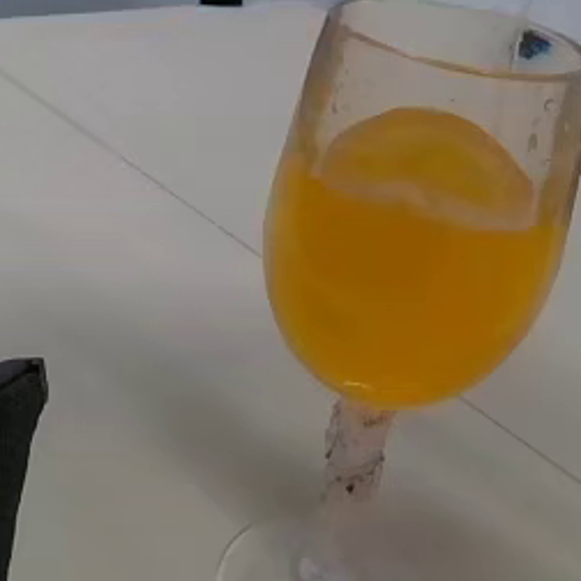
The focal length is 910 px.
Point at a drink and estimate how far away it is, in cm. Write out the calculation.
Location: (411, 240)
Opposite edges: (268, 224), (545, 293)
Size in pixels = √((545 − 268)² + (293 − 224)²) = 285 px
Actual size ≈ 6.5 cm
Distance from the camera = focal length × actual size / size in pixels = 910 × 6.5 / 285 = 20.8 cm
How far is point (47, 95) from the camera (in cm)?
61.0
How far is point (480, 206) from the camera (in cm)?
18.9
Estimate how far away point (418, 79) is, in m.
0.183
